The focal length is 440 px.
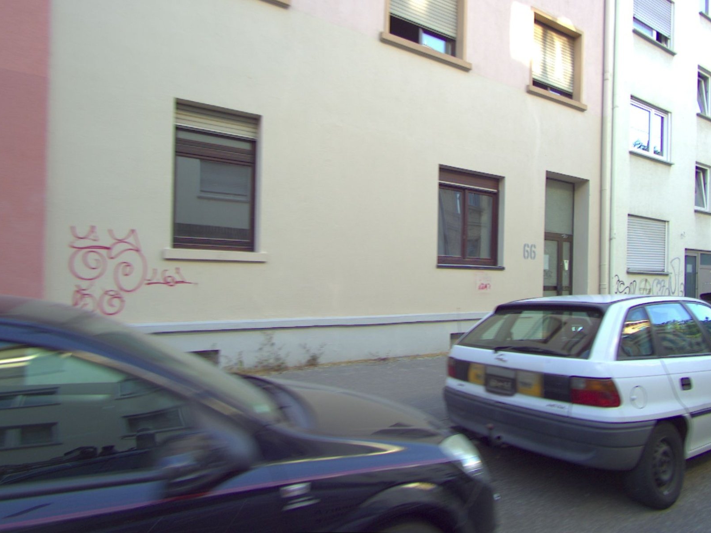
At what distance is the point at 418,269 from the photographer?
723cm

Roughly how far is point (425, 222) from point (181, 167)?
648 cm

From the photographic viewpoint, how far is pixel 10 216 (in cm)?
436

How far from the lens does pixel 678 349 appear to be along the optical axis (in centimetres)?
347

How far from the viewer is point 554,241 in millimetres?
9799

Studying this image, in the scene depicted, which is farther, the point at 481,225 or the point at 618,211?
the point at 618,211

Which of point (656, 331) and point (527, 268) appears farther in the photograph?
point (527, 268)

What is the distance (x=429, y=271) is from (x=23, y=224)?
557 cm

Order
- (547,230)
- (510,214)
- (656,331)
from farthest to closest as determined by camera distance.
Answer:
(547,230) → (510,214) → (656,331)

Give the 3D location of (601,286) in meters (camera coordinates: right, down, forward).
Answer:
(5.56, 0.44, 10.07)

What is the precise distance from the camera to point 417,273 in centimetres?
729

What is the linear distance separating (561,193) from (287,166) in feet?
23.4

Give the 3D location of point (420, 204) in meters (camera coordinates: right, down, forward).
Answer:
(1.07, -0.98, 7.27)

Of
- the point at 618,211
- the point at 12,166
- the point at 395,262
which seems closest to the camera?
the point at 12,166

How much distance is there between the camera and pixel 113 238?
4.93 m

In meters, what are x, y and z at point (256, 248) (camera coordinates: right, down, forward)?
(-1.34, -0.23, 5.84)

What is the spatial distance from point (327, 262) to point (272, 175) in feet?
4.66

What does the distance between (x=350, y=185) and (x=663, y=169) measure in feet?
31.7

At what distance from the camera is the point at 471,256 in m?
8.19

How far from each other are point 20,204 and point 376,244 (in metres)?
4.50

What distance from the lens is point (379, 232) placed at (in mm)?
6842

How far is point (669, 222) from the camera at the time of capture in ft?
39.2

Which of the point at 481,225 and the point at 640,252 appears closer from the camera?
the point at 481,225
